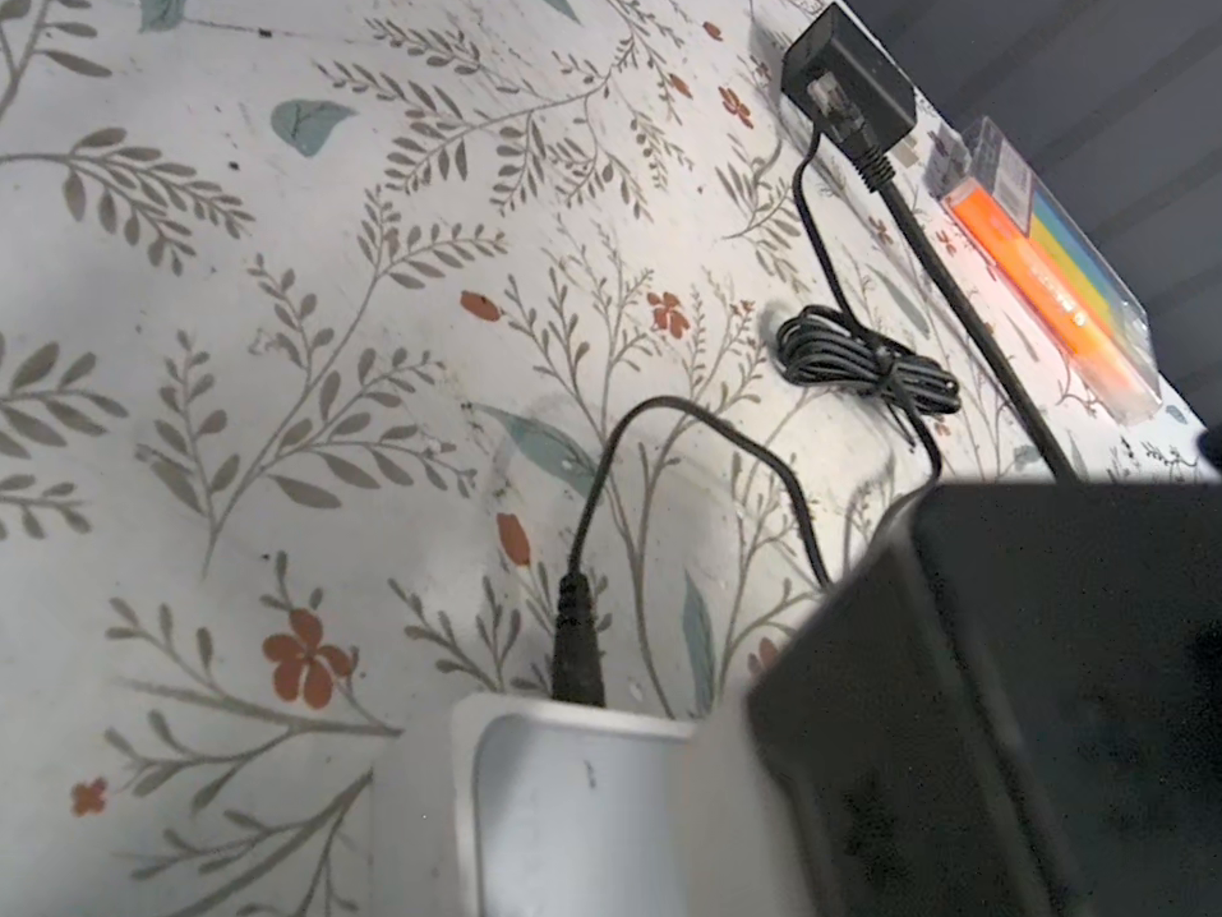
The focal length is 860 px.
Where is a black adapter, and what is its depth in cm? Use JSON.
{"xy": [847, 83], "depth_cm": 32.8}
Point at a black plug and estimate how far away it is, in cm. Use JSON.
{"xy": [575, 606], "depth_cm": 15.4}
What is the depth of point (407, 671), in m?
0.133
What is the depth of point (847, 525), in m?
0.228
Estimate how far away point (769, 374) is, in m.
0.238
